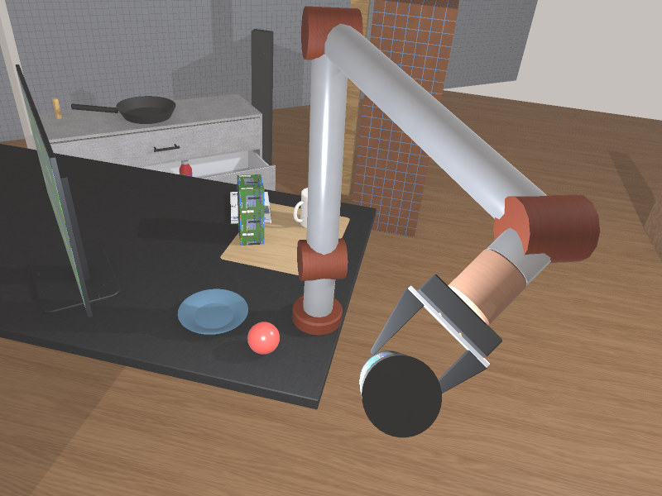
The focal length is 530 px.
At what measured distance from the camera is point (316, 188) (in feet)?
3.365

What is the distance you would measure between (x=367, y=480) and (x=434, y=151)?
4.534 feet

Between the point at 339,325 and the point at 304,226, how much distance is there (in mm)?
432

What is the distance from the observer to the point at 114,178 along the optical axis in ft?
5.581

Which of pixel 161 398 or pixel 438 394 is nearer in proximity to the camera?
pixel 438 394

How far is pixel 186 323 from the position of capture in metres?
1.151

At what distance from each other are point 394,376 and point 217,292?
2.655 ft

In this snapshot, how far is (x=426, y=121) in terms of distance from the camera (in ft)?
2.489

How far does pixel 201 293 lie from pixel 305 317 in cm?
26.0

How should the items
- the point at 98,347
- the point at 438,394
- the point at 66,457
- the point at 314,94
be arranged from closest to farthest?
the point at 438,394 → the point at 314,94 → the point at 98,347 → the point at 66,457

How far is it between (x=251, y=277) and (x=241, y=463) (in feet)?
2.689

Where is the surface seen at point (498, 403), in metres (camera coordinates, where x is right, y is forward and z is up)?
(0.667, 2.104, -0.617)

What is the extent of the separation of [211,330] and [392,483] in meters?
0.999

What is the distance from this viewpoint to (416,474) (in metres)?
1.817

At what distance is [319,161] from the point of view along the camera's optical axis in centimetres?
100.1

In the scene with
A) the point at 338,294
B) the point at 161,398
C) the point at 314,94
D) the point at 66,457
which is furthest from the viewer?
the point at 161,398

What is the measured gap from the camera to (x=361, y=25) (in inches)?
35.44

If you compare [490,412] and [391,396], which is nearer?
[391,396]

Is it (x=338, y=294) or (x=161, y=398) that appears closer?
(x=338, y=294)

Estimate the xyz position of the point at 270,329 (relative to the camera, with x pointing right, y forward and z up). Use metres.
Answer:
(-0.125, 1.086, -0.167)

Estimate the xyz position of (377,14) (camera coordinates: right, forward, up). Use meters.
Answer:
(0.219, 2.481, 1.097)

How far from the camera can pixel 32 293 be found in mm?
1219

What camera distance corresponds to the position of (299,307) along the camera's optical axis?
119.4cm
